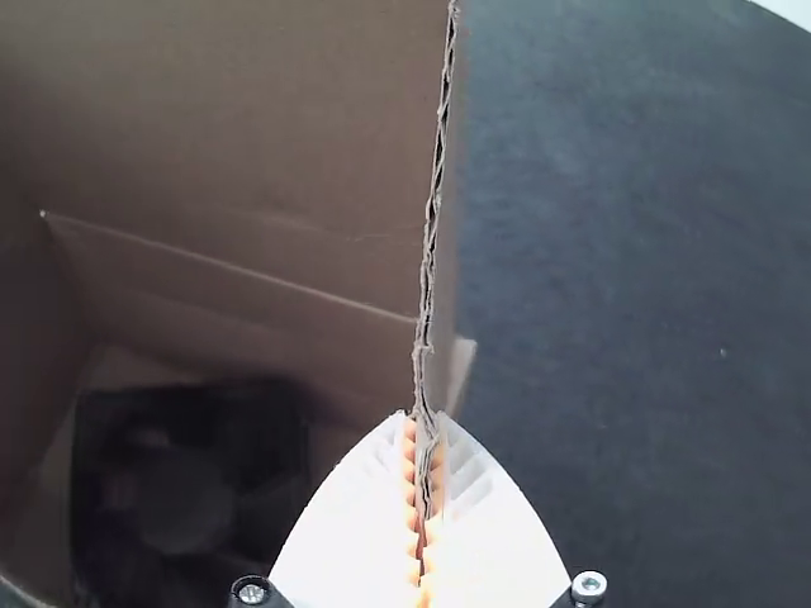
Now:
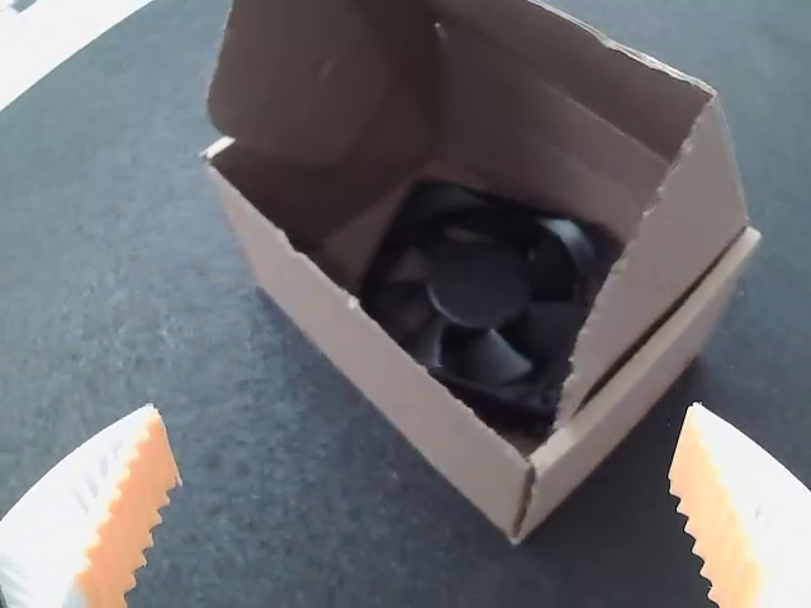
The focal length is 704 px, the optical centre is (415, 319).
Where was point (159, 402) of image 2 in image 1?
out of view
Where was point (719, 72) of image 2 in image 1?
[503, 177]
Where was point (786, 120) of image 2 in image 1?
[594, 233]
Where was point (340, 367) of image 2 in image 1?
out of view
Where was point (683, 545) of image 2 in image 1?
out of view
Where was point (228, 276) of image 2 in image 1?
out of view
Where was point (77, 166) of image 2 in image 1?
out of view
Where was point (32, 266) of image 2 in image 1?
out of view
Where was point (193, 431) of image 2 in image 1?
out of view
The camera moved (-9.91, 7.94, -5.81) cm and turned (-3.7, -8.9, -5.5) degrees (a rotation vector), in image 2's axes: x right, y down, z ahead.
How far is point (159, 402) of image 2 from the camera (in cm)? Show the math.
Match in image 1: out of view, so can't triangulate
Depth ≈ 30.0 cm
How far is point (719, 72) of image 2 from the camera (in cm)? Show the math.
Match in image 1: (503, 177)
Lens distortion: too large to triangulate
Depth ≈ 42.0 cm
